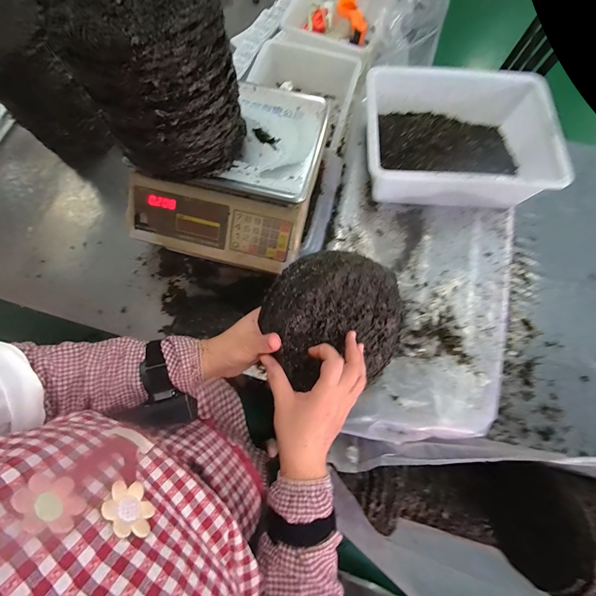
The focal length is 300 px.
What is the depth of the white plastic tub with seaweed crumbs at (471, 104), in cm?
62.6
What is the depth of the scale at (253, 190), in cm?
57.1
